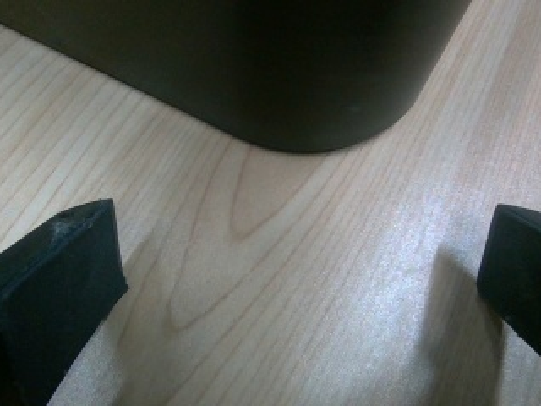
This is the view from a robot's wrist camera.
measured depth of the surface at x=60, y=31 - 11.5 centimeters.
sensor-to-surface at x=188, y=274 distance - 9.5 centimeters.
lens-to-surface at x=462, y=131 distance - 11.5 centimeters.
